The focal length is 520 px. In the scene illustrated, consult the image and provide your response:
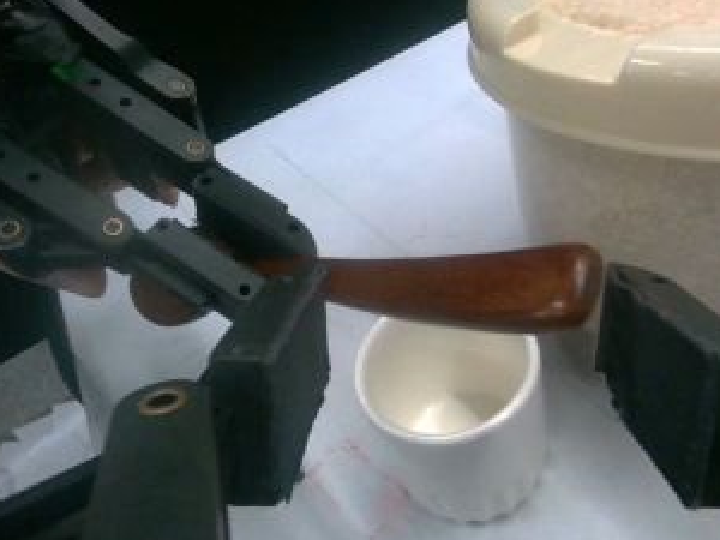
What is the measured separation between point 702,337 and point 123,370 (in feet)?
1.037

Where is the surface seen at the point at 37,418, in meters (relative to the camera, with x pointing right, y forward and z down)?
(-0.586, 1.017, 0.273)

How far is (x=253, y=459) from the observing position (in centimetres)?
7.5

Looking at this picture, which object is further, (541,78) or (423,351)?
(423,351)

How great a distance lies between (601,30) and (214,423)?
0.144m

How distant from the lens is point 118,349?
335mm

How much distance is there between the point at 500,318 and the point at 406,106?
407 millimetres

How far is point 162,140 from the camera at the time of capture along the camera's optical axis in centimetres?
15.5

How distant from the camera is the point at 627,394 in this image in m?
0.087

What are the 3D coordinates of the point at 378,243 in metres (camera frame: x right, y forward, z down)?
(0.013, 0.341, -0.017)

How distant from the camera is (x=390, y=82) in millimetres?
512

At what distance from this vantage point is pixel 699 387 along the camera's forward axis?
0.224 ft

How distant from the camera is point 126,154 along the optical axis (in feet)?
0.569

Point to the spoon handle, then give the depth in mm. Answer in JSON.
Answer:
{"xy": [474, 284], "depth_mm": 94}

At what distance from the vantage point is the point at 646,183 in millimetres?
144

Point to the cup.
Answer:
[450,428]

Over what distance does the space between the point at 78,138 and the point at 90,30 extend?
0.112 feet

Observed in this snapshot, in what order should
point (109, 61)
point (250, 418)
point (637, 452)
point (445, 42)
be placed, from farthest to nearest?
point (445, 42)
point (637, 452)
point (109, 61)
point (250, 418)

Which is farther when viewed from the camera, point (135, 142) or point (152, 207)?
point (152, 207)
